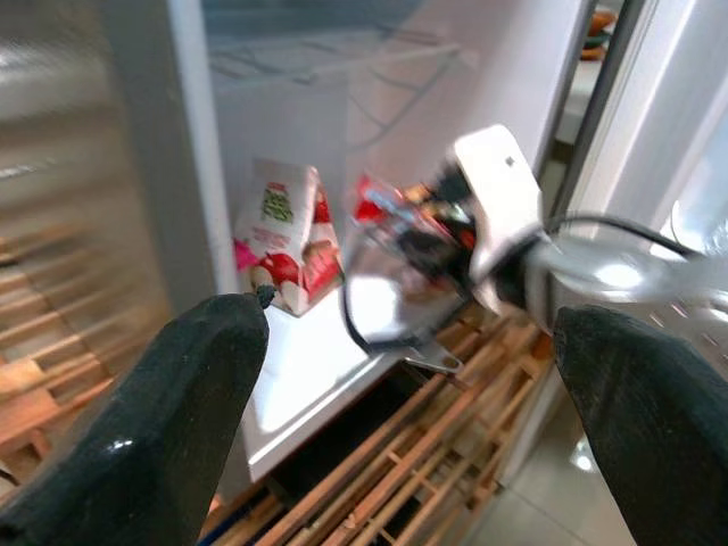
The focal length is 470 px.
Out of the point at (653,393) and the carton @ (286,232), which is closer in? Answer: Between the point at (653,393) and the carton @ (286,232), the one more in the foreground is the point at (653,393).
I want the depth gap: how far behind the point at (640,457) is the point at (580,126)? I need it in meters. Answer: The range offset of the point at (580,126) beyond the point at (640,457) is 0.351 meters.
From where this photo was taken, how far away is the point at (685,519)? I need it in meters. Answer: In camera coordinates, the point at (685,519) has a depth of 0.064 meters.
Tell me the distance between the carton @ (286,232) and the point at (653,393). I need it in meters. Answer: Measured in 3D, the distance from the carton @ (286,232) to the point at (653,393) is 0.307 meters.
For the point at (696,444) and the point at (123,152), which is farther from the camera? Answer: Given the point at (696,444) and the point at (123,152), the farther one from the lens is the point at (123,152).
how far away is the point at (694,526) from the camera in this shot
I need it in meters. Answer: The point at (694,526) is at a depth of 0.063 meters.
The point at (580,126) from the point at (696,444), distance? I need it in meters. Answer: A straight line from the point at (580,126) to the point at (696,444) would be 0.423 meters long.
